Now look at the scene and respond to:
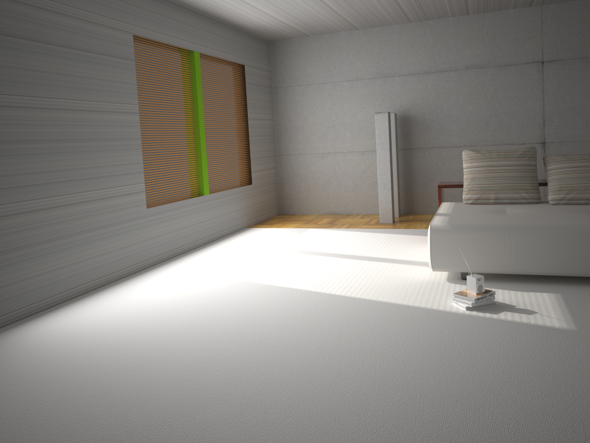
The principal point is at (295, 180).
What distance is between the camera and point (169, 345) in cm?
346

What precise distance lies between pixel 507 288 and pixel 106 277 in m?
3.76

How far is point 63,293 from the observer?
4584 mm

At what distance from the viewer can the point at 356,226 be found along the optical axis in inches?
302

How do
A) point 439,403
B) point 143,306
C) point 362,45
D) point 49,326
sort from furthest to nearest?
1. point 362,45
2. point 143,306
3. point 49,326
4. point 439,403

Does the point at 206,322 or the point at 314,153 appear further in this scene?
the point at 314,153

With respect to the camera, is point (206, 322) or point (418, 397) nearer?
point (418, 397)

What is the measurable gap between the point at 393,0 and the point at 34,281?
545cm

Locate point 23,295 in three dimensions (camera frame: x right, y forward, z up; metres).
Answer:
(-2.23, 4.19, -0.94)

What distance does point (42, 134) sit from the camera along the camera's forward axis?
14.5ft

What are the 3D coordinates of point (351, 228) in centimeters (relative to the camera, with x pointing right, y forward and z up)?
(84, 756, -70)

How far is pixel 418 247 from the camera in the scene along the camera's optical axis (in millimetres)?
6031

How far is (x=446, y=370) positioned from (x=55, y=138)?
372 centimetres

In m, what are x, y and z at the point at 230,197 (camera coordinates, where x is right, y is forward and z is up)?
(-0.96, 7.64, -0.25)

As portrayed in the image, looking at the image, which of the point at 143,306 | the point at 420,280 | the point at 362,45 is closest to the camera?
the point at 143,306

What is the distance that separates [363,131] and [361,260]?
144 inches

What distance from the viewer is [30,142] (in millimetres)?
4292

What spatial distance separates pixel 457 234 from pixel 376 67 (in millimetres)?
4708

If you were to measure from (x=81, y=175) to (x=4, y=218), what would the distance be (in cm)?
90

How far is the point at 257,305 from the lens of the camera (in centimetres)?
420

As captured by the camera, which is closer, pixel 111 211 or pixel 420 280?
pixel 420 280

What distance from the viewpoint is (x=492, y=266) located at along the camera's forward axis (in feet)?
14.5

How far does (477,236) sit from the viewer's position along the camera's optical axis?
443 cm
